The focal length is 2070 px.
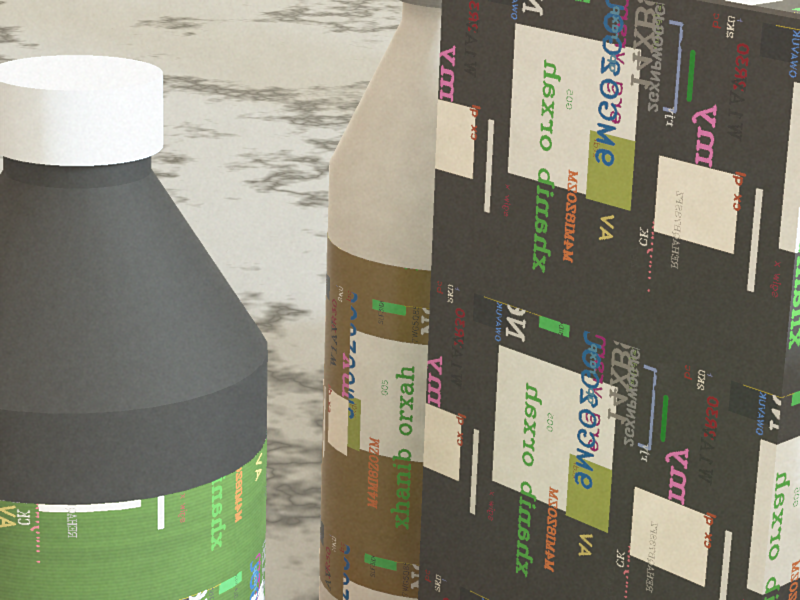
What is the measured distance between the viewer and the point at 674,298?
39.7cm

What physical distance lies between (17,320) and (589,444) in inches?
5.06

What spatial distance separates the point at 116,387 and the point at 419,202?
0.440 ft

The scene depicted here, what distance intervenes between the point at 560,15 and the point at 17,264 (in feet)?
0.396

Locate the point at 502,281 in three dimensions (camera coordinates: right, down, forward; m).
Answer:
(0.021, -0.004, 0.430)

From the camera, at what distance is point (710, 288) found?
0.390 m

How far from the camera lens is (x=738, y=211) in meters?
0.382

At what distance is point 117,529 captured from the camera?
0.352 m

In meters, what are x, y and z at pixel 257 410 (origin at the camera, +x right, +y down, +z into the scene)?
(-0.026, 0.020, 0.371)

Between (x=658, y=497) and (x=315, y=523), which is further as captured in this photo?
(x=315, y=523)

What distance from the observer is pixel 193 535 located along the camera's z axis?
361 millimetres

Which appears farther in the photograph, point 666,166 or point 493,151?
point 493,151

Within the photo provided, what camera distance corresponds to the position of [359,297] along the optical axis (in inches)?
18.89

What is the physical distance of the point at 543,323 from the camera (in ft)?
1.391

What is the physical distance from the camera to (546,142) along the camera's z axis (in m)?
0.414

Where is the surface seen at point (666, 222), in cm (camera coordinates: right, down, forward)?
(5.1, -1.5, 39.5)

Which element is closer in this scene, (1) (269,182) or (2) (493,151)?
(2) (493,151)

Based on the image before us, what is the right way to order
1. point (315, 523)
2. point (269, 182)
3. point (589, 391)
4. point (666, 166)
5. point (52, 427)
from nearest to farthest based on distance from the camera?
point (52, 427) < point (666, 166) < point (589, 391) < point (315, 523) < point (269, 182)

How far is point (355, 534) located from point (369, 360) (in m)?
0.045

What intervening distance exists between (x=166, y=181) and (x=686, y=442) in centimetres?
57.1

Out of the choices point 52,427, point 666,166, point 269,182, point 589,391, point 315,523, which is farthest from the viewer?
point 269,182

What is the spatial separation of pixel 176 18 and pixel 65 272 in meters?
1.006

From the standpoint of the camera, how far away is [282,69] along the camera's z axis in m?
1.193
